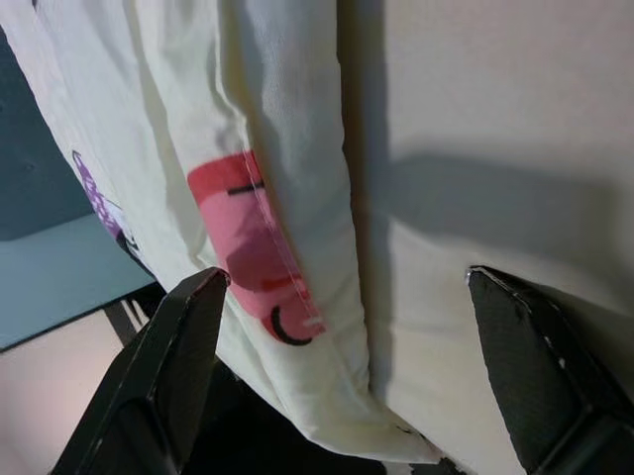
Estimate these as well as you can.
Q1. For this image, determine the depth of the point at (200, 311). In centimeters, please. Number only.
A1. 8.8

Q2. Estimate how far from the lens the point at (569, 346) is. In centimeters, please. Number only.
A2. 7.3

Q3. If I'm looking through this camera, how far away is the point at (183, 284) in centimeters? Number only.
A3. 9.4

Q4. Does the camera see the point at (379, 164) from a shorter distance than the point at (519, 234)? Reply YES or NO.
A4. NO

Q5. Where along the depth axis is the point at (200, 205), counting from the camera in centimeters? Number only.
A5. 11.6

Q6. the point at (460, 231) further than 6 centimetres from cam
Reply YES or NO.
A6. YES

